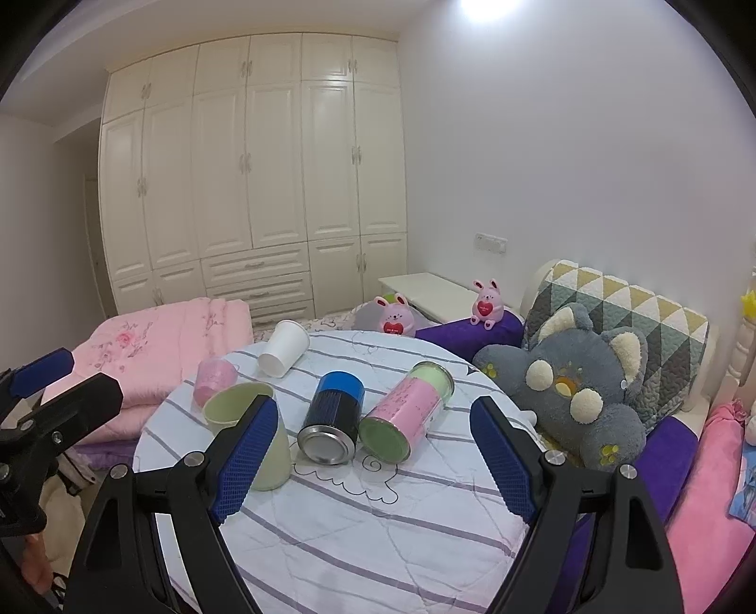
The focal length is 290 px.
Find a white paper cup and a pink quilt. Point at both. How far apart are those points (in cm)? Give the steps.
White paper cup: at (289, 339), depth ≈ 48.3 cm
Pink quilt: at (150, 350), depth ≈ 88.6 cm
Difference across the image ≈ 71.9 cm
Depth difference = 88.6 − 48.3 = 40.3 cm
Total distance = √(difference across the image² + depth difference²) = √(71.9² + 40.3²) = 82.4 cm
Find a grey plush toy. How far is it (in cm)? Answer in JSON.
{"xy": [579, 378], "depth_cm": 62.1}
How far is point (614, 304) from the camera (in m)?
0.663
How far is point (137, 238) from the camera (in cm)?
148.4
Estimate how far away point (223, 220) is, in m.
1.706
